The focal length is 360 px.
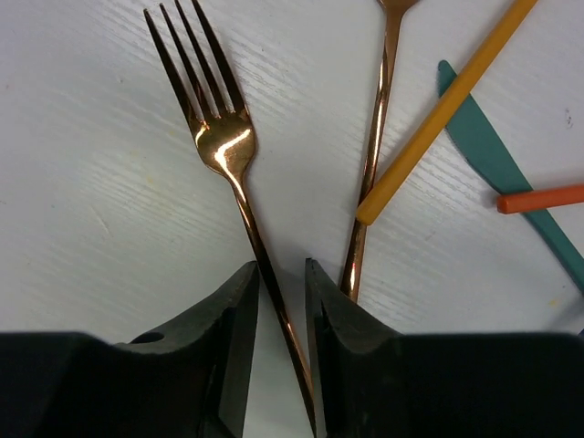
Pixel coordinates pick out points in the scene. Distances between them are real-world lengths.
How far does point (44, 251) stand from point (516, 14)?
206 millimetres

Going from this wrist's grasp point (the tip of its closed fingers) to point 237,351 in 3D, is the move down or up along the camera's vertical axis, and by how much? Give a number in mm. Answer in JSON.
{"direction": "down", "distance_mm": 17}

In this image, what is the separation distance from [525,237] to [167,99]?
15.2cm

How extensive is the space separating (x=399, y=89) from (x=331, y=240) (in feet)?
0.207

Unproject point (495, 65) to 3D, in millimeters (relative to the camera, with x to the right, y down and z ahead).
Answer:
(74, -57, 130)

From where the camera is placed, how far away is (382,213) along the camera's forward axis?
14.4 cm

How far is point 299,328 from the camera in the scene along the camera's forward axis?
15.8 centimetres

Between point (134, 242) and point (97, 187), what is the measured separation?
2.7 cm

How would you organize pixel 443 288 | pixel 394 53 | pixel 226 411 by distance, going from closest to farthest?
pixel 226 411 < pixel 394 53 < pixel 443 288

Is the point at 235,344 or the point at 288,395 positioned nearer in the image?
the point at 235,344

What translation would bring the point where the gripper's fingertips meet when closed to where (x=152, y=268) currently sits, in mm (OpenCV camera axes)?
(-55, 1, 5)

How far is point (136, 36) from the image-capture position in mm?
133

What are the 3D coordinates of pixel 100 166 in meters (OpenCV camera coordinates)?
(-0.078, -0.022, 0.145)

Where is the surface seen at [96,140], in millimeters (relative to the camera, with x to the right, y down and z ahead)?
(-79, -32, 143)

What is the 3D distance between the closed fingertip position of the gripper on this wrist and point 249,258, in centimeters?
1.4

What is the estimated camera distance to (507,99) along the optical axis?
0.434 ft

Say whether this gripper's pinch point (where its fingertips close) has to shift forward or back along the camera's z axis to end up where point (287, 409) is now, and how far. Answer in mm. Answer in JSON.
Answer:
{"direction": "forward", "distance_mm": 20}

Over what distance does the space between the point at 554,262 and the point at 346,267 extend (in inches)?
3.35

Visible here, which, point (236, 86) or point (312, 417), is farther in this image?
point (312, 417)

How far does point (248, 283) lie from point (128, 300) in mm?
70

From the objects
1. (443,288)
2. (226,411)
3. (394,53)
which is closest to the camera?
(226,411)

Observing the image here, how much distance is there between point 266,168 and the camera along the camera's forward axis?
0.142m

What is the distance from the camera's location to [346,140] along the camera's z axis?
13.8 centimetres

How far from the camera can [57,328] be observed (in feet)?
0.538

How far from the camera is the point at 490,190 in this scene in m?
0.140

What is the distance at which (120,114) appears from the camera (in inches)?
5.50

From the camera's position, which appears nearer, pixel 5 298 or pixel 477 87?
pixel 477 87
